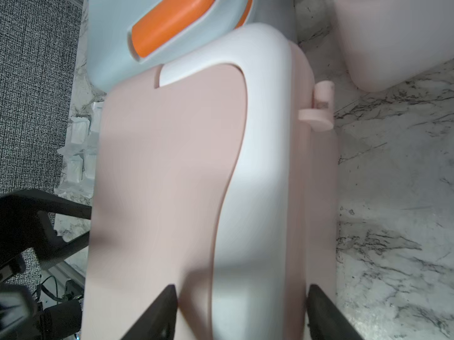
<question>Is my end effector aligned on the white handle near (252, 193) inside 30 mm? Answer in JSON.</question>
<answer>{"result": false}</answer>
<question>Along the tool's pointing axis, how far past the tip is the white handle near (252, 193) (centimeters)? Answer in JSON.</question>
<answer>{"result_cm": 1.4}</answer>
